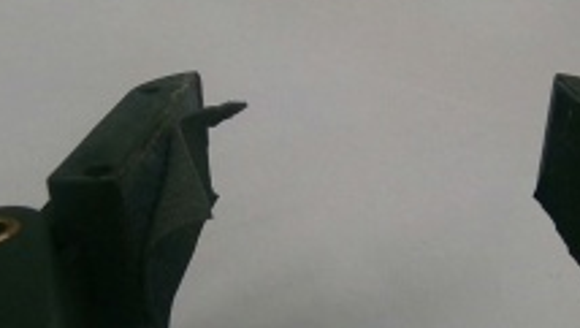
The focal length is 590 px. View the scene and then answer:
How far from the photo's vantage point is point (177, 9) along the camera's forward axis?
224mm

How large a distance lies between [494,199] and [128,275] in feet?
0.415

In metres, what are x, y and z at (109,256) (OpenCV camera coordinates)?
(-0.023, 0.012, 0.080)

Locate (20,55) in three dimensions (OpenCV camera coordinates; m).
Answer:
(-0.087, -0.036, 0.201)

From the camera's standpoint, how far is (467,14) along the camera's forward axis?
0.786 ft

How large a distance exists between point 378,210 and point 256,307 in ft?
0.151

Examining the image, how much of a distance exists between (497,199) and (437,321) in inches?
1.88

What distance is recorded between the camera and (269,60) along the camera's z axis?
209mm

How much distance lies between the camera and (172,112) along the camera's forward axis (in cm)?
9.5

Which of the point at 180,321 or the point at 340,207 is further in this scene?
the point at 340,207

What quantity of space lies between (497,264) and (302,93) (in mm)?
84

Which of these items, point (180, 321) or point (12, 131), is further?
point (12, 131)

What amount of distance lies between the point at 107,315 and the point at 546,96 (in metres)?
0.179

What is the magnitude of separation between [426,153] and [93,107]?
0.105 metres

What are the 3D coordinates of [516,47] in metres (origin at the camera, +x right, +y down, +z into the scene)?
(0.091, -0.047, 0.227)

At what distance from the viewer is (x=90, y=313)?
0.083 meters

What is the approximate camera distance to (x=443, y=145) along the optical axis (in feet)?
0.618

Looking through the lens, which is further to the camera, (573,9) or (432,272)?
(573,9)

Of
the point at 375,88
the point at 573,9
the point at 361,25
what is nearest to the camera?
the point at 375,88

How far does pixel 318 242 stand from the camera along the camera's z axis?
0.161m

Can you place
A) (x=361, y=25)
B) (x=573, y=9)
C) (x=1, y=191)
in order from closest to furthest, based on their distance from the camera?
(x=1, y=191)
(x=361, y=25)
(x=573, y=9)

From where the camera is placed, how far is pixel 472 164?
0.603 ft

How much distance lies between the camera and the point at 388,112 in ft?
0.645
